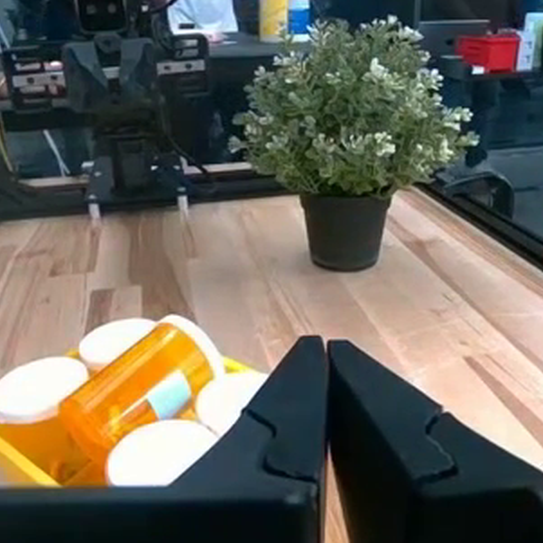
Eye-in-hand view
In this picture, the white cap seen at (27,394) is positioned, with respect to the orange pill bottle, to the left.
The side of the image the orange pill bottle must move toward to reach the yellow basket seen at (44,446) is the left.
